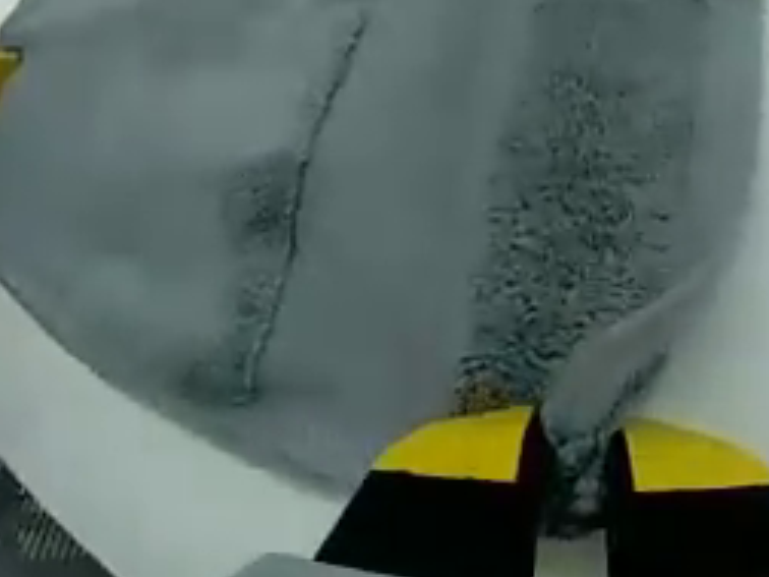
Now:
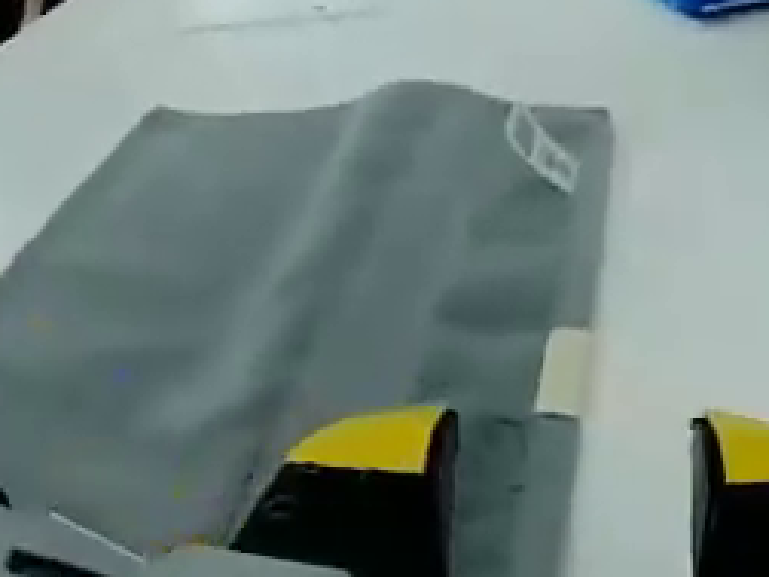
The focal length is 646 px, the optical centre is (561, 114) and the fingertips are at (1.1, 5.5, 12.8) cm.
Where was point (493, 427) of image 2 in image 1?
out of view
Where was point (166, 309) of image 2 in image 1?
out of view
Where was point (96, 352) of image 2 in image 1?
out of view
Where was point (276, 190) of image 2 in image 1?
out of view
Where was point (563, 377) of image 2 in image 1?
out of view
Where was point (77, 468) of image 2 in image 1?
[142, 104]
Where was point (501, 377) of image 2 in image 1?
out of view
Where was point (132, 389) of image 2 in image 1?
out of view
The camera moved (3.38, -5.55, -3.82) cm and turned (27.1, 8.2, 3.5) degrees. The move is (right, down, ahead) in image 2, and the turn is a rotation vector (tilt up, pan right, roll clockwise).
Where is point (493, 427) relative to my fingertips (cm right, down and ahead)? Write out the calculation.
Same point in image 1: out of view, so can't triangulate
Depth by eye ≈ 20.4 cm
Right of the camera ≈ -2.4 cm
Down from the camera ≈ 10.8 cm
Offset = (right, down, depth) − fingertips = (-2.4, 10.8, 20.4) − (1.1, 5.5, 12.8) = (-3.5, 5.3, 7.6) cm
Between the fingers? no
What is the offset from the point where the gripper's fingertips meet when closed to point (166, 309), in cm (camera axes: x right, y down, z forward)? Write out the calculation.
Same point in image 1: out of view, so can't triangulate
Depth by eye ≈ 24.7 cm
Right of the camera ≈ -18.1 cm
Down from the camera ≈ 8.9 cm
Offset = (right, down, depth) − fingertips = (-18.1, 8.9, 24.7) − (1.1, 5.5, 12.8) = (-19.2, 3.4, 11.9) cm
Between the fingers? no
